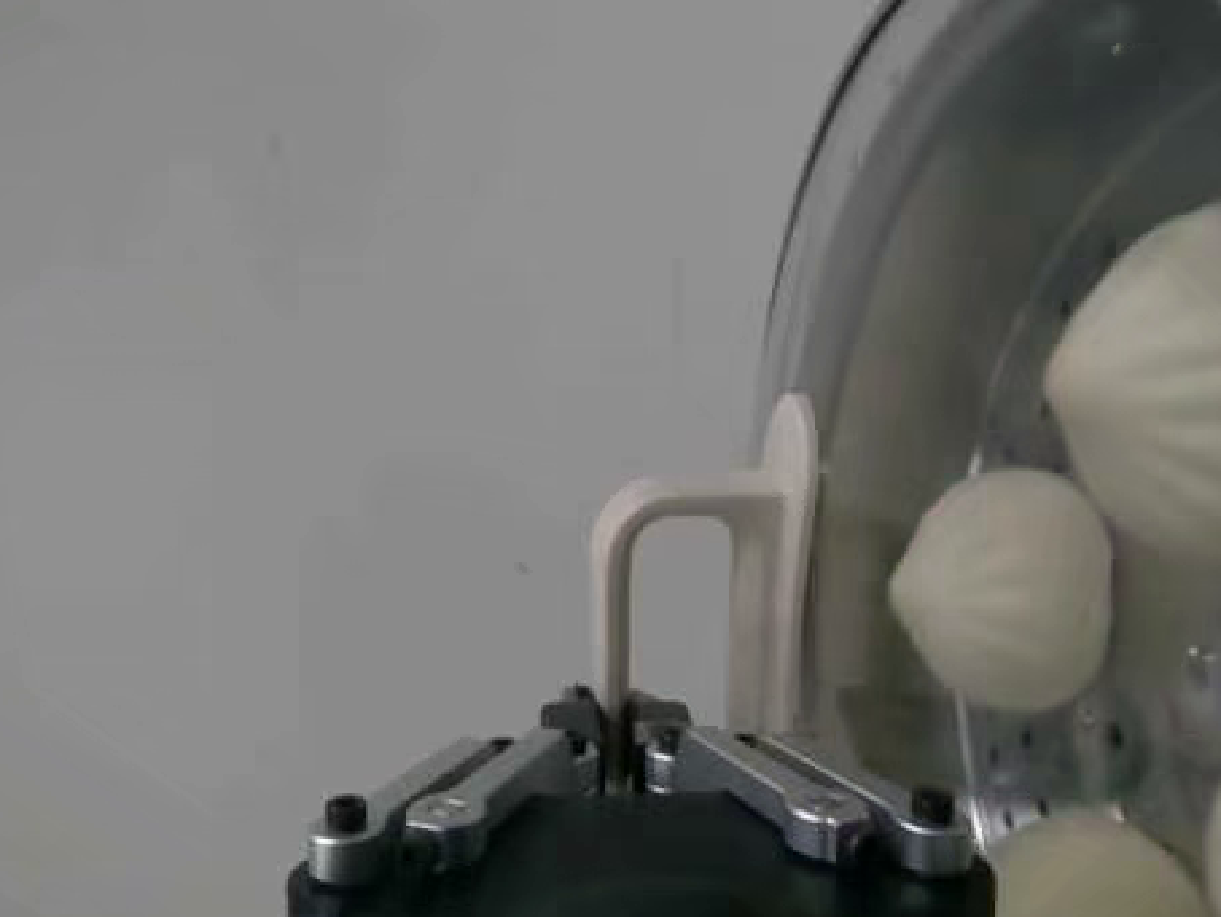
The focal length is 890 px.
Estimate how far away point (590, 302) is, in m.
0.474
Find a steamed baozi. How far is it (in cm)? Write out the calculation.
Pixel: (1001, 579)
Endpoints: (1000, 471), (1000, 705)
Apparent span = 705 - 471 = 234 px
Actual span: about 7.1 cm
Depth = focal length * actual span / apparent span = 890 * 7.1 / 234 = 27.0 cm
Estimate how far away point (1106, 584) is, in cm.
24.3
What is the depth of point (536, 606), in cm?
51.5
